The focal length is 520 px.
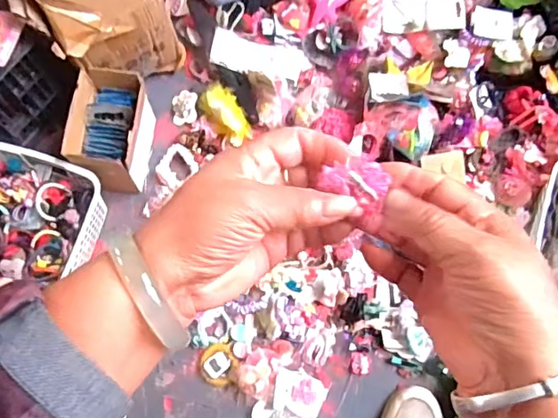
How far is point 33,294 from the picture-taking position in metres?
0.251

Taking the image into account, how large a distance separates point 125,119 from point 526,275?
663 millimetres

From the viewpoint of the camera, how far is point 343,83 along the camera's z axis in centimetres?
84.6

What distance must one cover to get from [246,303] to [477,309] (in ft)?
1.725

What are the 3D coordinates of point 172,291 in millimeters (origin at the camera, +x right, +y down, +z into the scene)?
(-55, 43, 264)

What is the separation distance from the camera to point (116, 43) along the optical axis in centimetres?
73.3

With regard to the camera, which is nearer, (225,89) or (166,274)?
(166,274)

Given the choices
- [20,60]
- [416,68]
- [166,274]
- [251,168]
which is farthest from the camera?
[416,68]

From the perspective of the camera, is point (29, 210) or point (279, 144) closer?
point (279, 144)

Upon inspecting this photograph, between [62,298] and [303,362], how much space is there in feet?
1.803

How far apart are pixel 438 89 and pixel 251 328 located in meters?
0.489

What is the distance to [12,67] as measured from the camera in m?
0.684

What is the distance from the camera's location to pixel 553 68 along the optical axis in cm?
86.3

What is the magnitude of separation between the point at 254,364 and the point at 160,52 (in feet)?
1.651

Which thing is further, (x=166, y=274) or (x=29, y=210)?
(x=29, y=210)

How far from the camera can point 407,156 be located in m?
0.791

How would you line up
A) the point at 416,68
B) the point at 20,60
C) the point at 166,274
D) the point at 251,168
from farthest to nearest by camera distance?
the point at 416,68 → the point at 20,60 → the point at 251,168 → the point at 166,274

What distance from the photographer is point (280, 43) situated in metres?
0.887

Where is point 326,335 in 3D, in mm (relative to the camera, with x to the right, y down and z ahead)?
(70, 189, 759)

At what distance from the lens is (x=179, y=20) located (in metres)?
0.916

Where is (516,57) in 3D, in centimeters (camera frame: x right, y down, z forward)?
(38.7, -24.6, 85.8)

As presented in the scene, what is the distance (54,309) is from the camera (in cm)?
25.1

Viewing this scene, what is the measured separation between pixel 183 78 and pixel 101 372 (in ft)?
2.366
